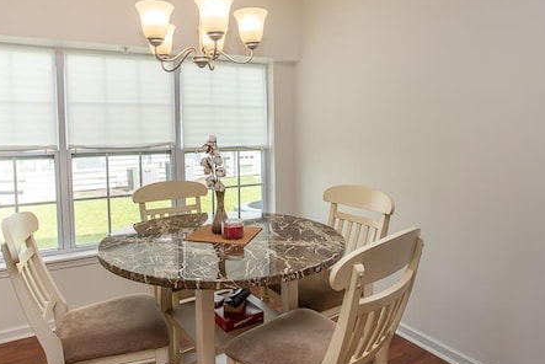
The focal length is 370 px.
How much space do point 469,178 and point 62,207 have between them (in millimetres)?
2696

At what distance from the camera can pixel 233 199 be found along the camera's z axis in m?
3.40

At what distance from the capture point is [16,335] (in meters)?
2.44

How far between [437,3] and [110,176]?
99.1 inches

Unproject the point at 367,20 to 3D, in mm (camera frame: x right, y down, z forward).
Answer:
(676, -1172, 2684)

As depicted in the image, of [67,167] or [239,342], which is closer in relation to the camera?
[239,342]

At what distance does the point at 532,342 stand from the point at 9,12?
11.3 ft

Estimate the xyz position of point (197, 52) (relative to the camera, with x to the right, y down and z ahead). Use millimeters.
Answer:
(-361, -621, 1719)

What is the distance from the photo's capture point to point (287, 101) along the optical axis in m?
3.46

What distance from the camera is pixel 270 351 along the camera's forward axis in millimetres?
1421

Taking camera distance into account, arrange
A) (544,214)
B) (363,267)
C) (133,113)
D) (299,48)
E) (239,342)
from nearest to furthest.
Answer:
(363,267)
(239,342)
(544,214)
(133,113)
(299,48)

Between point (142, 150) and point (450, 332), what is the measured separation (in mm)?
2440

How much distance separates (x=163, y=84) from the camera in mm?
2891

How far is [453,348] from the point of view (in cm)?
235

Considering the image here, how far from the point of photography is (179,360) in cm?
207

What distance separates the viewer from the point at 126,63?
2733mm

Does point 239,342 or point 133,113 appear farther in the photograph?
point 133,113

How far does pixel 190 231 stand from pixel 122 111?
1380mm

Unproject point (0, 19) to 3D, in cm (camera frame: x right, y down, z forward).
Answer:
(-168, -101, 212)

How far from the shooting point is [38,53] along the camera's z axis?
8.00ft

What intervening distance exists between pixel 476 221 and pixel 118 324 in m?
1.91

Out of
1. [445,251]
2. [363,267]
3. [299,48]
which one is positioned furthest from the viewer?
[299,48]

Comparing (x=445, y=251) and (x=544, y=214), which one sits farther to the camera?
(x=445, y=251)
